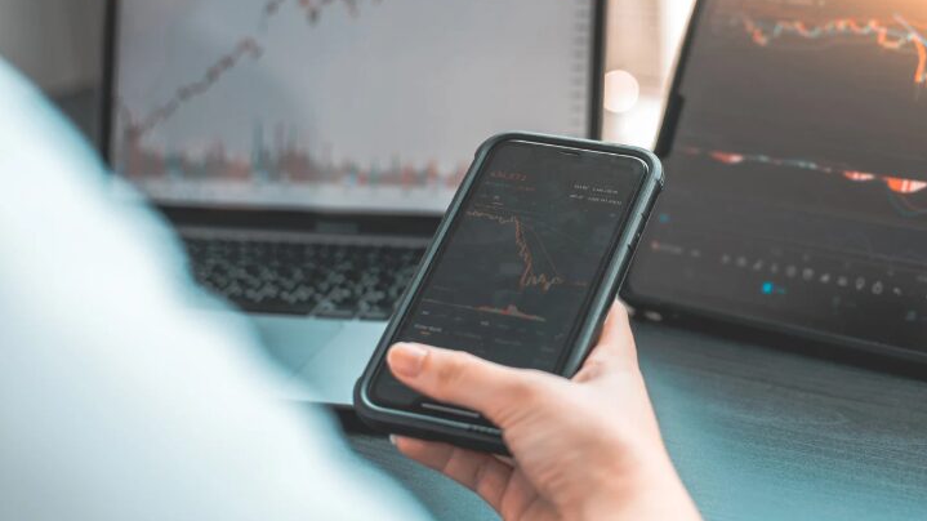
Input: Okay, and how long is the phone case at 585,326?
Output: 6.4 inches
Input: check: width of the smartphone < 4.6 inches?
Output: yes
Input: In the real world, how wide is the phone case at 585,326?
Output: 3.3 inches
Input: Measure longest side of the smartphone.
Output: 6.5 inches
